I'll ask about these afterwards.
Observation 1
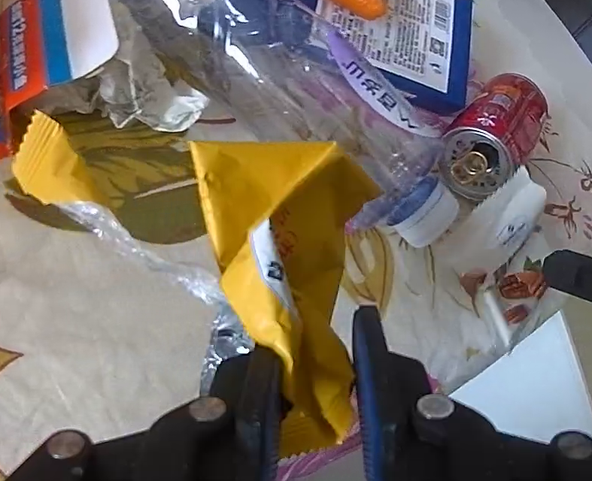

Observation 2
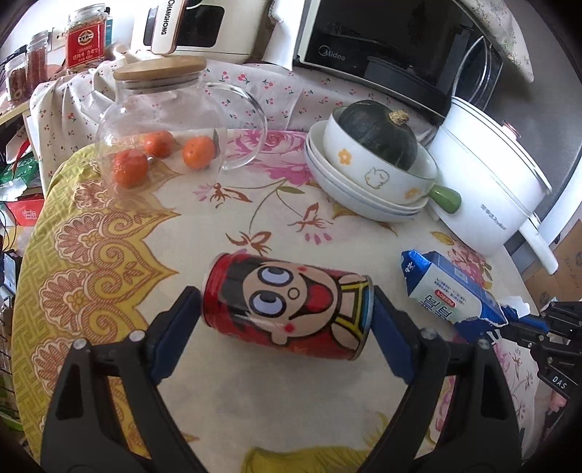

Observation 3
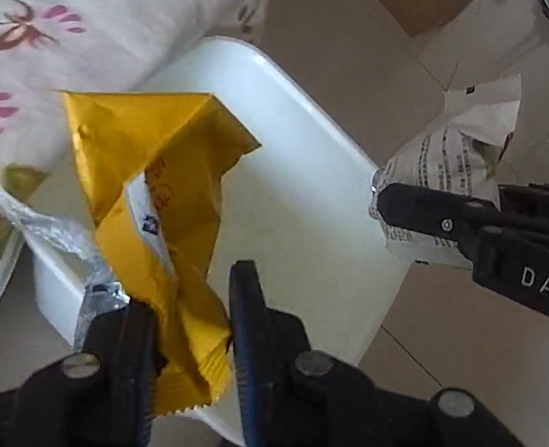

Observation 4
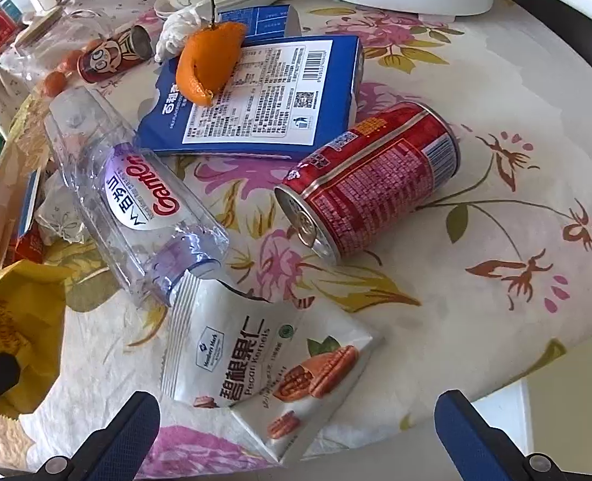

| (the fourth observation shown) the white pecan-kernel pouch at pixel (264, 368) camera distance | 14.7 centimeters |
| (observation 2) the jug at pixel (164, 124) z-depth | 15.6 centimeters |
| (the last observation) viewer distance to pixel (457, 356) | 14.0 centimeters |
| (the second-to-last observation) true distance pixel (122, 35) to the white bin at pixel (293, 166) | 19.7 centimeters |
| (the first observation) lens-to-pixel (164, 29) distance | 18.4 centimeters |
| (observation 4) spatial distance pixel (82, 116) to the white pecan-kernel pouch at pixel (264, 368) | 21.1 centimeters |
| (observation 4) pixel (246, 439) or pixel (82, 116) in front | Pixel (246, 439) |
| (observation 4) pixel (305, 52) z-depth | 19.2 centimeters |
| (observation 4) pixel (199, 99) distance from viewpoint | 18.5 centimeters |
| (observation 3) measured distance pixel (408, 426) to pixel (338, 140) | 29.4 centimeters |
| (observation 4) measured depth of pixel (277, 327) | 14.6 centimeters |
